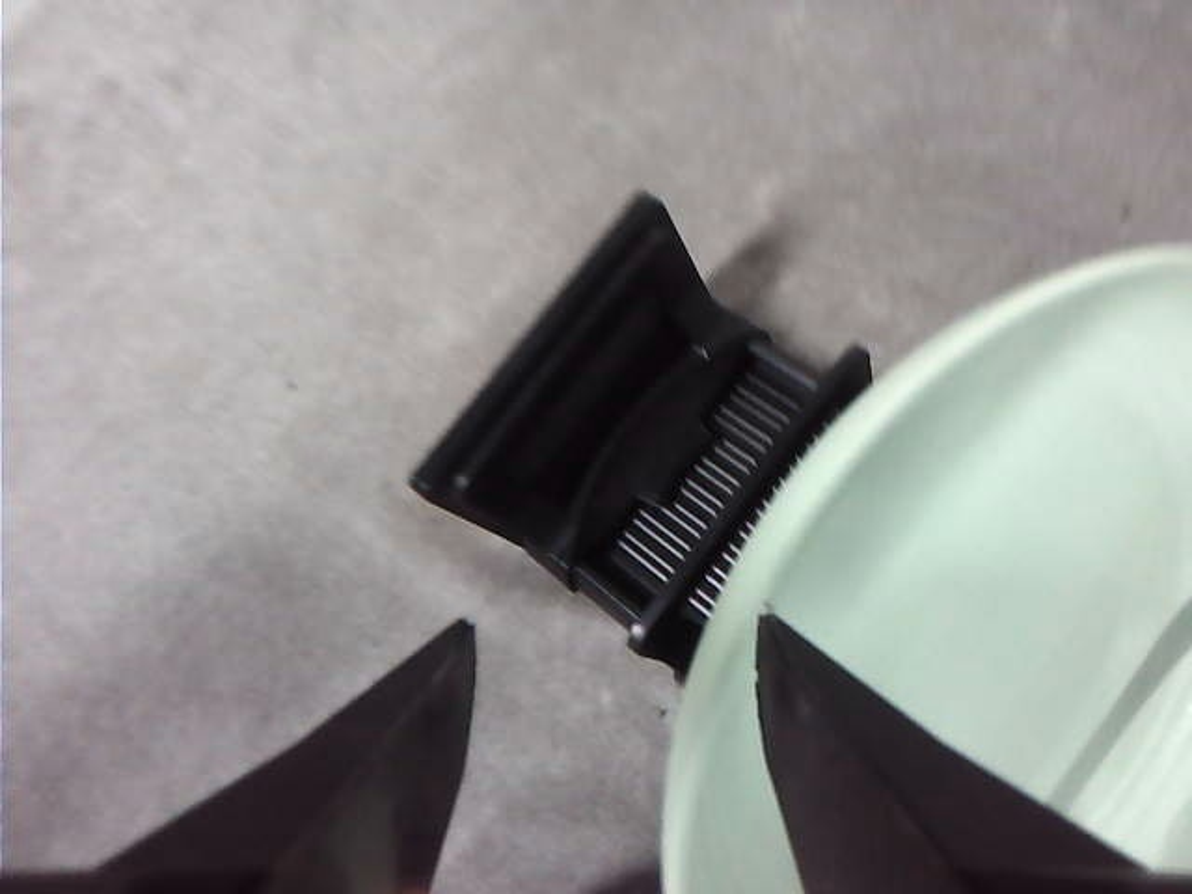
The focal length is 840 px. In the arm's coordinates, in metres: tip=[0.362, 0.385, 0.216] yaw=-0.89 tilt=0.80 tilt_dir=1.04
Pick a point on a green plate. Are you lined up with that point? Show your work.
Green plate: at (969, 561)
Spot straight below the gripper: (788, 715)
Error right in the picture ≈ 0.053 m
Error up in the picture ≈ 0.023 m
Picture right, in the arm's axes = (cos(yaw), sin(yaw)) = (cos(-0.89), sin(-0.89)) = (0.629, -0.777)
Picture up, in the arm's axes = (-sin(yaw), cos(yaw)) = (0.777, 0.629)
Move = error right * picture right + error up * picture up = 0.053 * (0.629, -0.777) + 0.023 * (0.777, 0.629) = (0.051, -0.027) m
Target = tip + move = (0.362, 0.385) + (0.051, -0.027) = (0.413, 0.358) m
Length of the move = sqrt(0.051^2 + (-0.027)^2) = 0.058 m
Lined up (within 0.02 m)? 0.058 >= 0.02, so no
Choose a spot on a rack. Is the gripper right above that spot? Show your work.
Rack: at (580, 429)
Spot straight below the gripper: (788, 715)
Error right in the picture ≈ -0.054 m
Error up in the picture ≈ 0.086 m
Picture right, in the arm's axes = (cos(yaw), sin(yaw)) = (cos(-0.89), sin(-0.89)) = (0.629, -0.777)
Picture up, in the arm's axes = (-sin(yaw), cos(yaw)) = (0.777, 0.629)
Move = error right * picture right + error up * picture up = -0.054 * (0.629, -0.777) + 0.086 * (0.777, 0.629) = (0.033, 0.096) m
Target = tip + move = (0.362, 0.385) + (0.033, 0.096) = (0.395, 0.481) m
Length of the move = sqrt(0.033^2 + 0.096^2) = 0.102 m
Lined up (within 0.02 m)? 0.102 >= 0.02, so no
